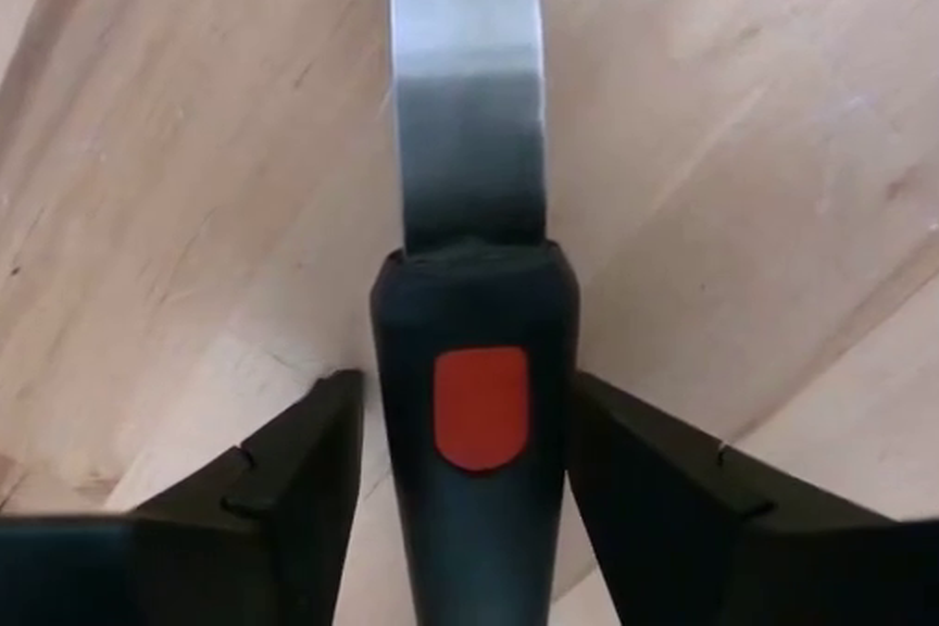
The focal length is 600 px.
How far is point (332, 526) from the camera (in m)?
0.08
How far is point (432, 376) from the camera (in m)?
0.07
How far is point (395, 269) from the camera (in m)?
0.08
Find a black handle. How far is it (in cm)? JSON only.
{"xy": [471, 308], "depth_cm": 7.3}
